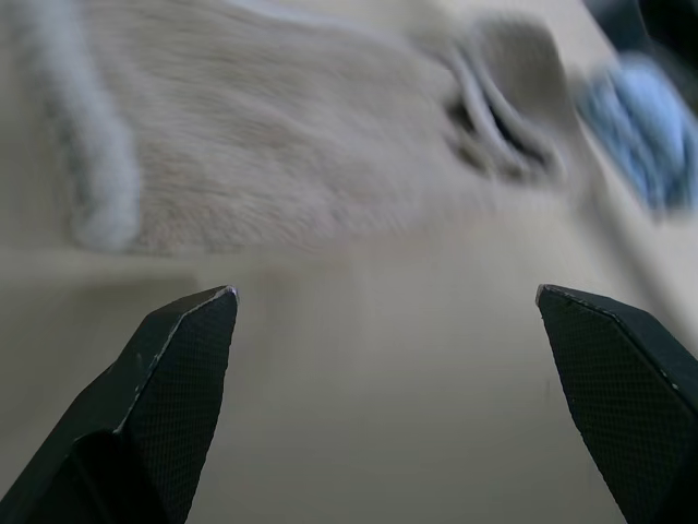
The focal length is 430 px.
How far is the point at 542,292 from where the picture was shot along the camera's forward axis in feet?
0.33

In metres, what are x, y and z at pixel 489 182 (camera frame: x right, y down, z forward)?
(0.077, -0.045, 0.237)

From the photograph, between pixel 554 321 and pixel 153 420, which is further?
pixel 554 321

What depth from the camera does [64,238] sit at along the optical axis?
10.3 centimetres

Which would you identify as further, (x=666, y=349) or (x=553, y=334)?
(x=553, y=334)

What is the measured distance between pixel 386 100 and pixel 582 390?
0.549 feet

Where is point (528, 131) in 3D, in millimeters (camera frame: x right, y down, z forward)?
(114, -84, 271)

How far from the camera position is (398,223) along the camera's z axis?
0.17 metres

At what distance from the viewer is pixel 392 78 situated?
22.4cm

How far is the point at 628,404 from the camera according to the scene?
0.224 feet

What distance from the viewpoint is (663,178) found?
398 mm

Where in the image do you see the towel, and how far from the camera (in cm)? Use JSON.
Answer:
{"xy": [274, 143], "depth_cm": 14.6}

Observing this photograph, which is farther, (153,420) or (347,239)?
(347,239)

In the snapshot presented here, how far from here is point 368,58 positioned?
0.715 feet

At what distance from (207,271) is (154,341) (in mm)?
48

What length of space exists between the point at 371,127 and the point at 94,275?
130 mm

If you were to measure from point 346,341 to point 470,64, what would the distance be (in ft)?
0.70

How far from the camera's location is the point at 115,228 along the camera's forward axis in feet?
0.35
